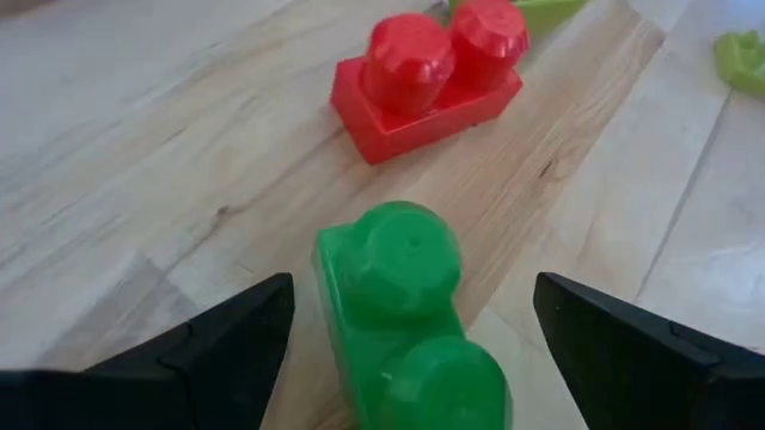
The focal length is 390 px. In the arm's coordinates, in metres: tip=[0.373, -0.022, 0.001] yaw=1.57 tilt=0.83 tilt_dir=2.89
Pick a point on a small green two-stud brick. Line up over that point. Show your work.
Small green two-stud brick: pixel (401, 312)
Going straight down, the gripper lands at: (420, 286)
Gap right in the picture ≈ -0.012 m
Gap up in the picture ≈ -0.011 m
Picture right, in the arm's axes = (cos(yaw), sin(yaw)) = (cos(1.57), sin(1.57)) = (0.001, 1.000)
Picture up, in the arm's axes = (-sin(yaw), cos(yaw)) = (-1.000, 0.001)
Move = gap right × picture right + gap up × picture up = -0.012 × (0.001, 1.000) + (-0.011) × (-1.000, 0.001) = (0.011, -0.012) m
Target = tip + move = (0.373, -0.022) + (0.011, -0.012) = (0.384, -0.034) m
Length of the move = √(0.011² + (-0.012)²) = 0.016 m
Already lined up (within 0.02 m)? 0.016 < 0.02, so yes
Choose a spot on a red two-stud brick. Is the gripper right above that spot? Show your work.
Red two-stud brick: pixel (426, 83)
Going straight down, the gripper lands at: (420, 286)
Gap right in the picture ≈ -0.005 m
Gap up in the picture ≈ 0.053 m
Picture right, in the arm's axes = (cos(yaw), sin(yaw)) = (cos(1.57), sin(1.57)) = (0.001, 1.000)
Picture up, in the arm's axes = (-sin(yaw), cos(yaw)) = (-1.000, 0.001)
Move = gap right × picture right + gap up × picture up = -0.005 × (0.001, 1.000) + 0.053 × (-1.000, 0.001) = (-0.053, -0.005) m
Target = tip + move = (0.373, -0.022) + (-0.053, -0.005) = (0.320, -0.027) m
Length of the move = √((-0.053)² + (-0.005)²) = 0.053 m
Lined up (within 0.02 m)? 0.053 ≥ 0.02, so no
